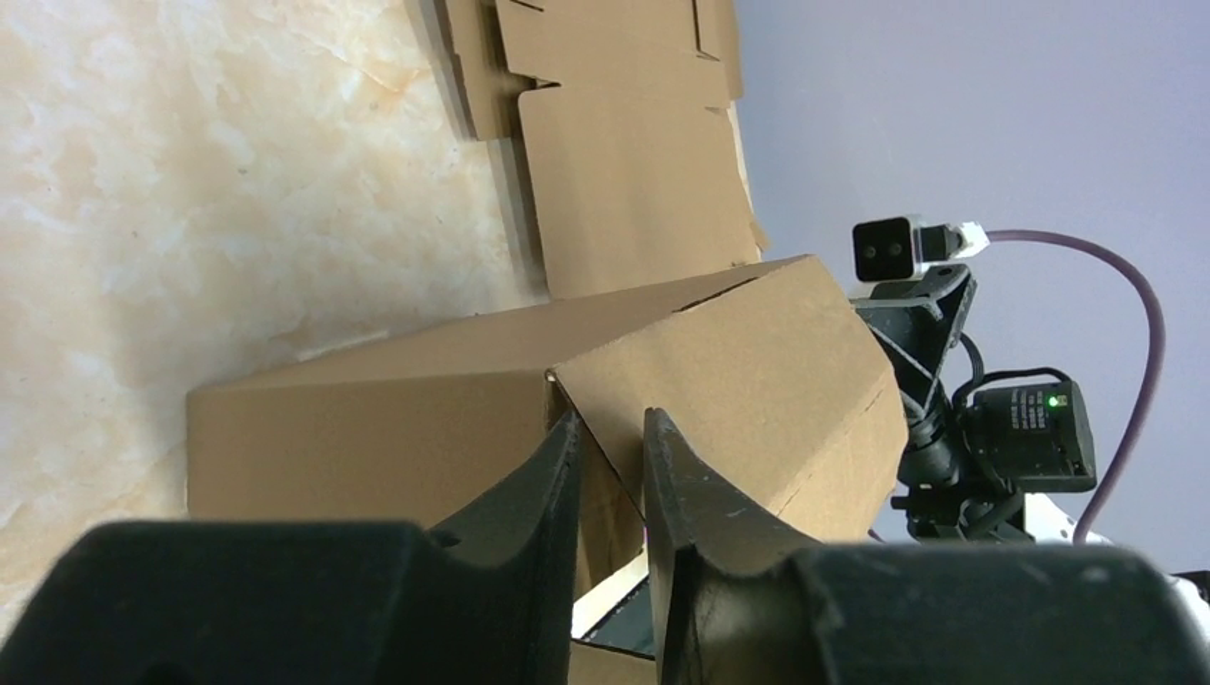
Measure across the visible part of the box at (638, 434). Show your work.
True size ≈ 32.9 cm
Edges: (196, 517), (895, 386)
Size in the image = sqrt((895 - 196)^2 + (517 - 386)^2) = 711 px
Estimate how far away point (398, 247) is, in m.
0.411
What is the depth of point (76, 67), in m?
0.283
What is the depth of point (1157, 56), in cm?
61.3
